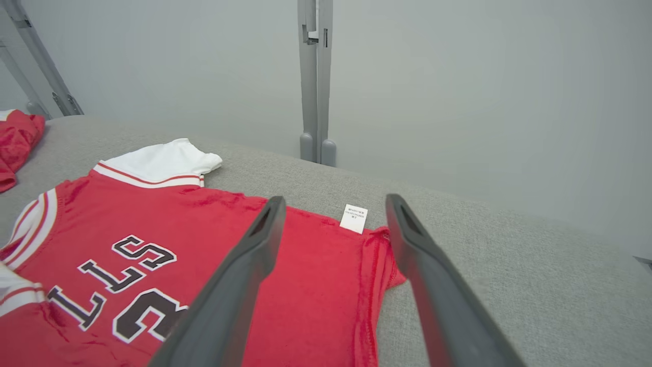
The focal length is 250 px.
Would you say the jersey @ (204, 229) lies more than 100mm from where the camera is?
yes
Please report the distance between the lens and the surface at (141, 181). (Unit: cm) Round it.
Depth: 33cm.
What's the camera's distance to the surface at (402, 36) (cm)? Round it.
49cm from the camera.
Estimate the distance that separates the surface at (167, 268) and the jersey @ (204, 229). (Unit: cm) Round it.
The distance is about 5cm.
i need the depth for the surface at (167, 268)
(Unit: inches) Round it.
Close to 9in.
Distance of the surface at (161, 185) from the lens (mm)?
Close to 318mm.
